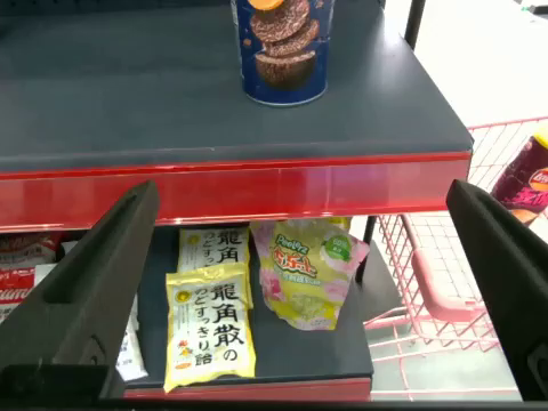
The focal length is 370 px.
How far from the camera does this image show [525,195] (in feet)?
1.628

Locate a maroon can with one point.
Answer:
(544,171)

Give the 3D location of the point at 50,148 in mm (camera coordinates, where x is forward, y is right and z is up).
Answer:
(239, -143, 36)

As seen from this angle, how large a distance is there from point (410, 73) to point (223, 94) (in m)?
0.154

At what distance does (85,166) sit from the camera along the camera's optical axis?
0.232 m

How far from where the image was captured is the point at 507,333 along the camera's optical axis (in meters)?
0.091

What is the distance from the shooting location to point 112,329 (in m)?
0.087

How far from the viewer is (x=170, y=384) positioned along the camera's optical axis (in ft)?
1.657

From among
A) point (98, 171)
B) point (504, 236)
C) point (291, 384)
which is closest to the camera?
point (504, 236)

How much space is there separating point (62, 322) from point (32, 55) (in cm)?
38.2

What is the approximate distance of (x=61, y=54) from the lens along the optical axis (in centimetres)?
35.7

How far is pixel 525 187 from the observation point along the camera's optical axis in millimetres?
487

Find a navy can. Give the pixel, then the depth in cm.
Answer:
(284, 45), 24.4 cm

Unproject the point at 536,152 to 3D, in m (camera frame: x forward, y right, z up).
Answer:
(0.461, 0.324, 0.066)

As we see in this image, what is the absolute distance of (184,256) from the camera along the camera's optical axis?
65.4 centimetres

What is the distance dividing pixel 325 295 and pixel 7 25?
50.6 centimetres

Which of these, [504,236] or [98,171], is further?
[98,171]

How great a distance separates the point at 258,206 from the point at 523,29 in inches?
120.64

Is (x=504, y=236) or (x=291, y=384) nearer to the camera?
(x=504, y=236)
